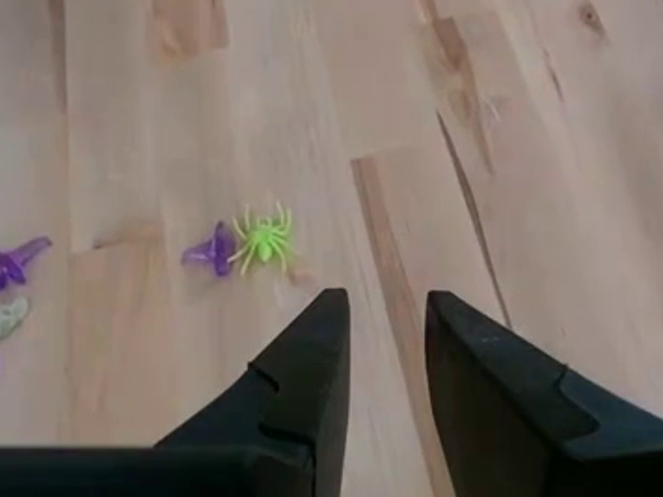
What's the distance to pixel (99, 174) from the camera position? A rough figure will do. 28 centimetres.
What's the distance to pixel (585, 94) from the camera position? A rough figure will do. 26 centimetres.
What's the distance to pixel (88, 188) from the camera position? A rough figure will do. 28 centimetres.
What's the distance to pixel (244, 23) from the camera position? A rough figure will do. 30 centimetres.
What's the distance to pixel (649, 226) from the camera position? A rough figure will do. 24 centimetres.
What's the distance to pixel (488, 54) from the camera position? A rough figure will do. 28 centimetres.
